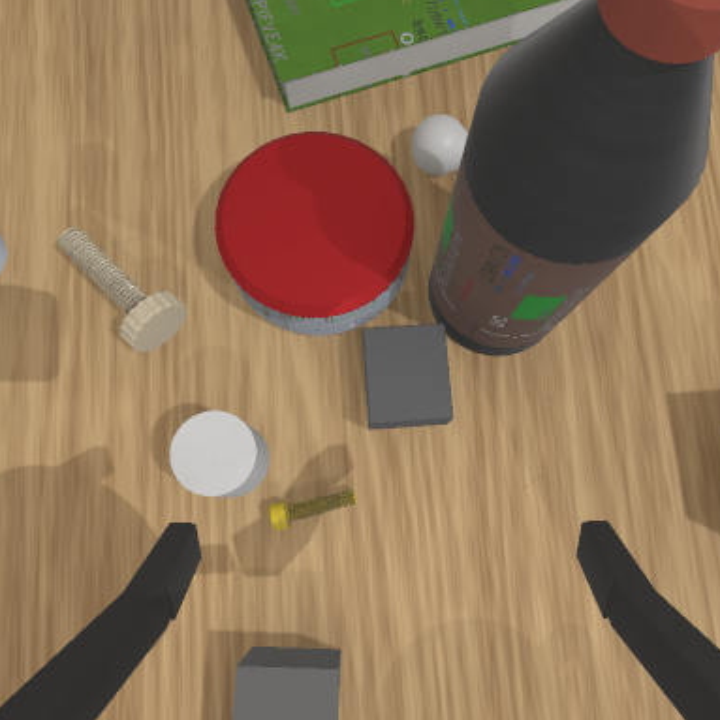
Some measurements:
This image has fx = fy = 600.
How far laterally do the gripper fingers have to travel to be aligned with the bolt seen at 307,508?
left: 3.5 cm
Are the gripper fingertips closer than 10 cm to the bulb?
nope
Is the tool tip closer to the bottle or the can seen at 316,232?
the bottle
Give the along-axis distance from the fingertip plane to the bolt seen at 307,508.
9.3 cm
Relative to the gripper, where exactly is the bolt seen at 145,313: left/right, above/below, ahead/behind?
left: 10.1 cm; up: 2.2 cm; forward: 12.2 cm
which direction should the robot hand go, and how much, to face point 326,243 straight on
left: 2.6 cm; up: 4.8 cm
left shift needed to align gripper with the cylinder seen at 219,455?
yep
